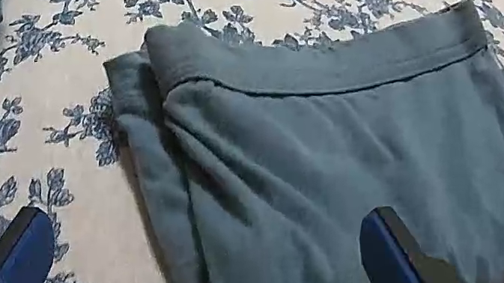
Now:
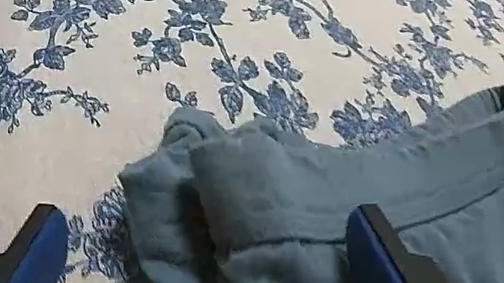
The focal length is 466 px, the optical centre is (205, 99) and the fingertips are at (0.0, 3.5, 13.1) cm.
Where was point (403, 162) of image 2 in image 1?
[314, 57]
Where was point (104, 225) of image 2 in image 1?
[98, 109]
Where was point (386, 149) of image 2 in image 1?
[301, 50]
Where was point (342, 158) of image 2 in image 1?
[262, 49]
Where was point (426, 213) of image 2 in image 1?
[332, 88]
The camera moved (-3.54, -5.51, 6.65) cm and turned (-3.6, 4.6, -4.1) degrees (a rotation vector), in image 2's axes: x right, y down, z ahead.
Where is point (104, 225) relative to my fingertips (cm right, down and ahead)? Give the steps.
Same point in image 1: (98, 109)
Lens distortion: small
Corrected for the turn = (98, 109) rotated by (3.6, -4.6, 4.1) degrees = (58, 70)
Disparity in y = 70 - 225 = -155 px
Pixels from centre = 70 - 99 = -29 px
Depth = (focal length * move down - pixels from centre * move ahead) / disparity = (466 * (-5.51) - (-29) * 6.65) / (-155) = (-2567.66 - (-192.85)) / (-155) = -2374.81 / (-155) = 15.3 cm
Right of the camera ≈ -3.5 cm
Down from the camera ≈ 4.3 cm
Offset = (right, down, depth) - fingertips = (-3.5, 4.3, 15.3) - (0.0, 3.5, 13.1) = (-3.5, 0.8, 2.2) cm
Would the fingertips close on that exact spot? no
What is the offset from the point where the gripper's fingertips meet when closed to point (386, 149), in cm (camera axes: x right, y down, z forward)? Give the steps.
Same point in image 1: (301, 50)
Lens distortion: noticeable, but triangulation still works here
Corrected for the turn = (301, 50) rotated by (3.6, -4.6, 4.1) degrees = (267, 27)
Disparity in y = 27 - 149 = -122 px
Pixels from centre = 27 - 99 = -72 px
Depth = (focal length * move down - pixels from centre * move ahead) / disparity = (466 * (-5.51) - (-72) * 6.65) / (-122) = (-2567.66 - (-478.8)) / (-122) = -2088.86 / (-122) = 17.1 cm
Right of the camera ≈ 7.0 cm
Down from the camera ≈ 1.9 cm
Offset = (right, down, depth) - fingertips = (7.0, 1.9, 17.1) - (0.0, 3.5, 13.1) = (7.0, -1.6, 4.0) cm
Would the fingertips close on that exact spot? no
